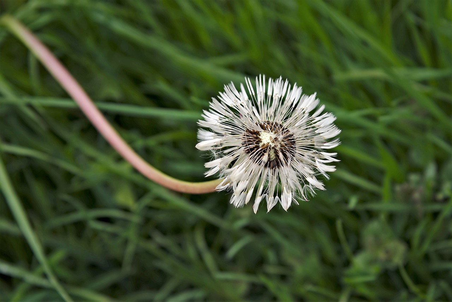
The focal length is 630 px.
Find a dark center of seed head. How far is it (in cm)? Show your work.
Location: (269, 144)
Edges: (243, 138), (294, 150)
Apparent size = √((294 − 243)² + (150 − 138)²) = 52 px
Real size ≈ 1.3 cm
Depth = focal length × real size / apparent size = 630 × 1.3 / 52 = 15.8 cm
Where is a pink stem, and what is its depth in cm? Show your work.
Location: (99, 116)
Edges: (1, 19), (206, 192)
Apparent size = √((206 − 1)² + (192 − 19)²) = 268 px
Real size ≈ 9.3 cm
Depth = focal length × real size / apparent size = 630 × 9.3 / 268 = 21.9 cm
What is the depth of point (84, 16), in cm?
26.3
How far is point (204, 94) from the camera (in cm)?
24.9
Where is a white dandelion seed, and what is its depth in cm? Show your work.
Location: (268, 142)
Edges: (200, 120), (334, 167)
Apparent size = √((334 − 200)² + (167 − 120)²) = 142 px
Real size ≈ 3.6 cm
Depth = focal length × real size / apparent size = 630 × 3.6 / 142 = 16.0 cm
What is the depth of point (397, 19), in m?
0.262
